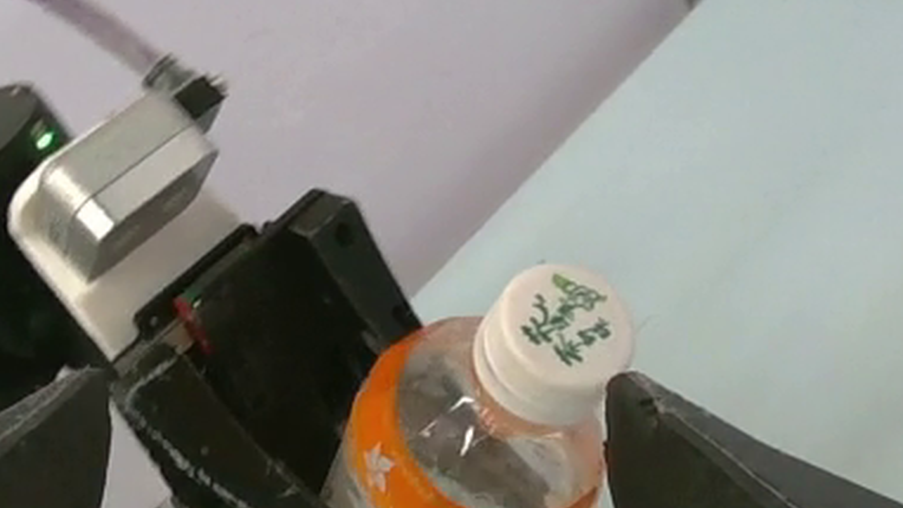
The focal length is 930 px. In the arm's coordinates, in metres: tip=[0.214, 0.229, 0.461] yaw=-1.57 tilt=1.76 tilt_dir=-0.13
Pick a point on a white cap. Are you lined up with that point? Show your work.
White cap: pixel (554, 339)
Where the gripper would land if lowered straight down: below the image
Error right in the image ≈ 0.021 m
Error up in the image ≈ 0.038 m
Image right, in the arm's axes = (cos(yaw), sin(yaw)) = (cos(-1.57), sin(-1.57)) = (0.001, -1.000)
Image up, in the arm's axes = (-sin(yaw), cos(yaw)) = (1.000, 0.001)
Move = error right × image right + error up × image up = 0.021 × (0.001, -1.000) + 0.038 × (1.000, 0.001) = (0.038, -0.021) m
Target = tip + move = (0.214, 0.229) + (0.038, -0.021) = (0.252, 0.208) m
Length of the move = √(0.038² + (-0.021)²) = 0.043 m
Lined up (within 0.02 m)? 0.043 ≥ 0.02, so no
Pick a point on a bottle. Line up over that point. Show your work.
Bottle: pixel (471, 466)
Where the gripper would land if lowered straight down: below the image
Error right in the image ≈ -0.014 m
Error up in the image ≈ 0.038 m
Image right, in the arm's axes = (cos(yaw), sin(yaw)) = (cos(-1.57), sin(-1.57)) = (0.001, -1.000)
Image up, in the arm's axes = (-sin(yaw), cos(yaw)) = (1.000, 0.001)
Move = error right × image right + error up × image up = -0.014 × (0.001, -1.000) + 0.038 × (1.000, 0.001) = (0.038, 0.014) m
Target = tip + move = (0.214, 0.229) + (0.038, 0.014) = (0.252, 0.243) m
Length of the move = √(0.038² + 0.014²) = 0.040 m
Already lined up (within 0.02 m)? 0.040 ≥ 0.02, so no
